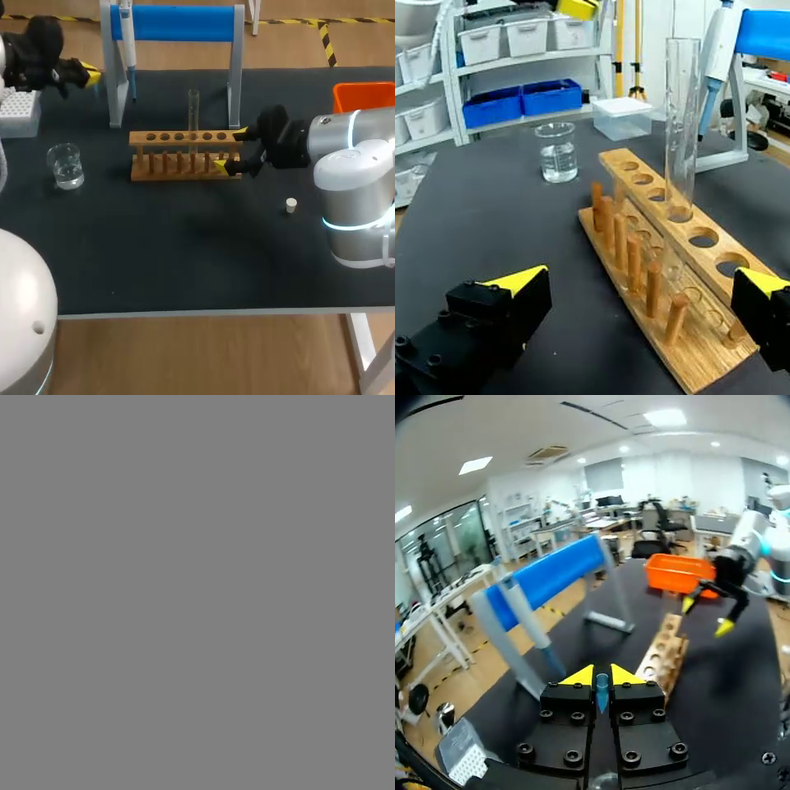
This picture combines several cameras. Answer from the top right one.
farther one between the spot at (617,89) and the pipette at (720,31): The spot at (617,89).
farther one between the spot at (513,286) and the spot at (617,84): The spot at (617,84).
farther one between the spot at (453,258) and the spot at (687,74): The spot at (453,258).
farther one between the spot at (597,129) and the spot at (653,92): The spot at (653,92).
measured distance the pipette at (720,31) to the spot at (513,286): 34.0 cm.
